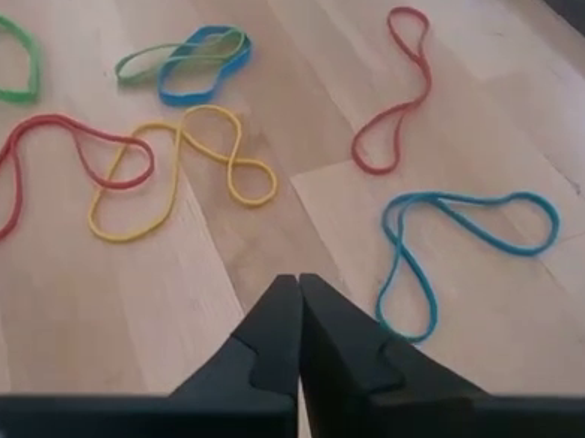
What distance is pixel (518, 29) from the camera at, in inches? 13.6 inches
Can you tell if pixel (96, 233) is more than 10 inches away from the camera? no
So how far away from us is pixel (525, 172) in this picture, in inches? 10.6 inches
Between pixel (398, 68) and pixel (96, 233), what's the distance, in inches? 8.1 inches
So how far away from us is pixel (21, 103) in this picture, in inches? 9.7 inches
